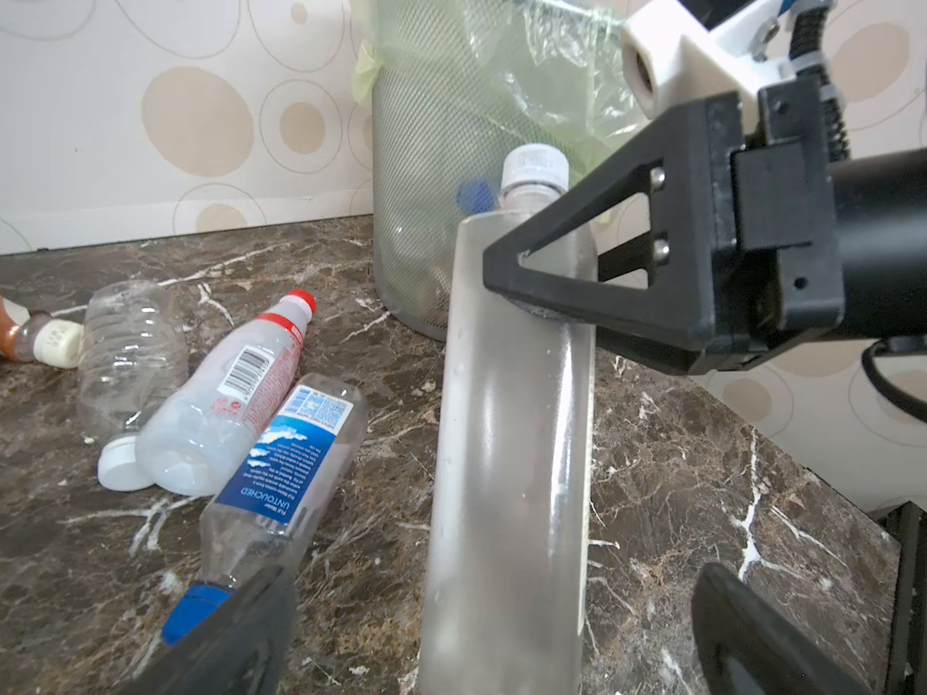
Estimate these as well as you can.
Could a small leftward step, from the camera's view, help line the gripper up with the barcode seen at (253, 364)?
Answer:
yes
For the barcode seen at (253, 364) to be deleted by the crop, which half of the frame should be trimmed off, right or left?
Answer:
left
